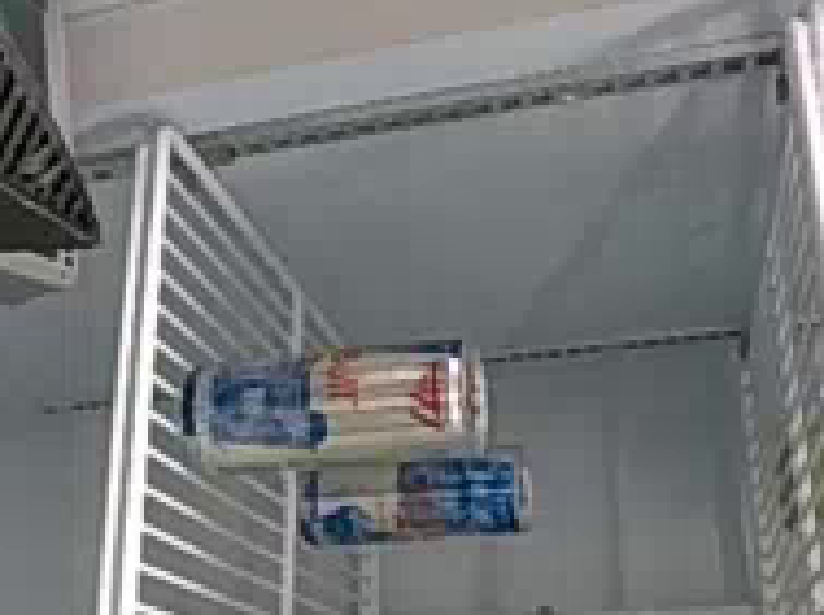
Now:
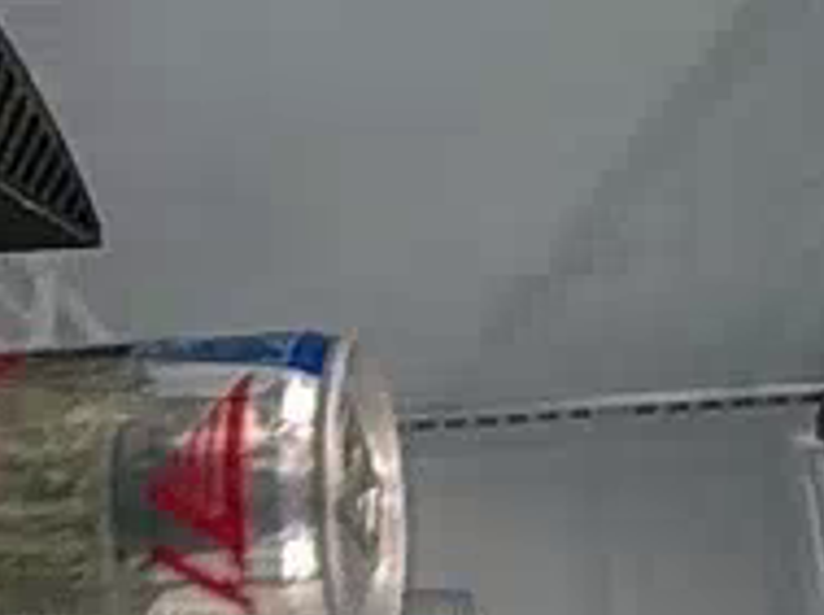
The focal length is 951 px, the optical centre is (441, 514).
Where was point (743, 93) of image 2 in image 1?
[645, 195]
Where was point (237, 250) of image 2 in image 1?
[393, 273]
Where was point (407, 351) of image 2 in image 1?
[485, 318]
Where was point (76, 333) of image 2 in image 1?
[306, 319]
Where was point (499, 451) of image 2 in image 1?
[545, 374]
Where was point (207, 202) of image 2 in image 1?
[380, 253]
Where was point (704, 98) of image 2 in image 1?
[626, 198]
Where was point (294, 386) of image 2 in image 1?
[450, 361]
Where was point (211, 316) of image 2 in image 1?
[376, 305]
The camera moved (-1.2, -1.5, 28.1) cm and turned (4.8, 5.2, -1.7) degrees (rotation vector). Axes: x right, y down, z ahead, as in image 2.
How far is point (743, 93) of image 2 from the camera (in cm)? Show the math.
Same point in image 1: (645, 195)
Lens distortion: small
Without the rotation = (645, 195) rotated by (-4.8, -5.2, 1.7) degrees = (560, 290)
Parallax in y = 290 - 93 = 197 px
Pixels from centre = 290 - 514 = -224 px
Depth = (focal length × move down - pixels from centre × move ahead) / parallax = (951 × (-1.5) - (-224) × 28.1) / 197 = (-1426.5 - (-6294.4)) / 197 = 4867.9 / 197 = 24.7 cm
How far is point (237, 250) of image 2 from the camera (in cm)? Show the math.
Same point in image 1: (393, 273)
Lens distortion: small
Without the rotation = (393, 273) rotated by (-4.8, -5.2, 1.7) degrees = (313, 352)
Parallax in y = 352 - 250 = 102 px
Pixels from centre = 352 - 514 = -162 px
Depth = (focal length × move down - pixels from centre × move ahead) / parallax = (951 × (-1.5) - (-162) × 28.1) / 102 = (-1426.5 - (-4552.2)) / 102 = 3125.7 / 102 = 30.6 cm
